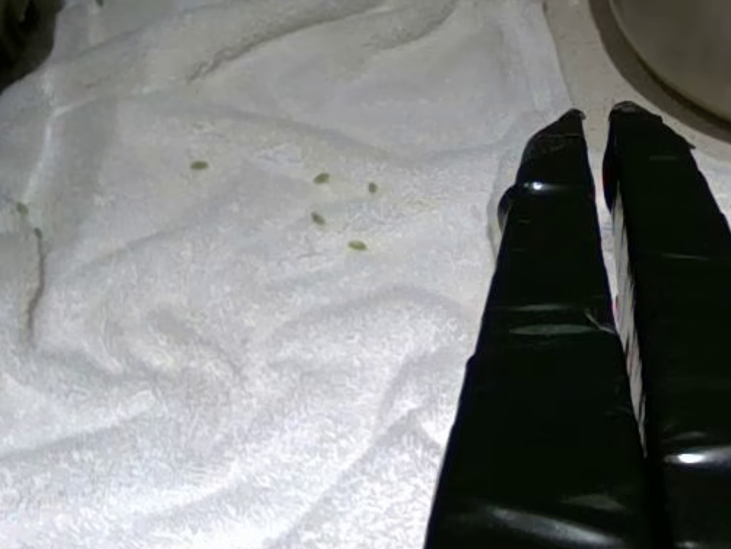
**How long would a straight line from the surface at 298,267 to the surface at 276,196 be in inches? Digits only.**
1.8

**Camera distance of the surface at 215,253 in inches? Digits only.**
17.2

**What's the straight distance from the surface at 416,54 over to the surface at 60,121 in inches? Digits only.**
7.3

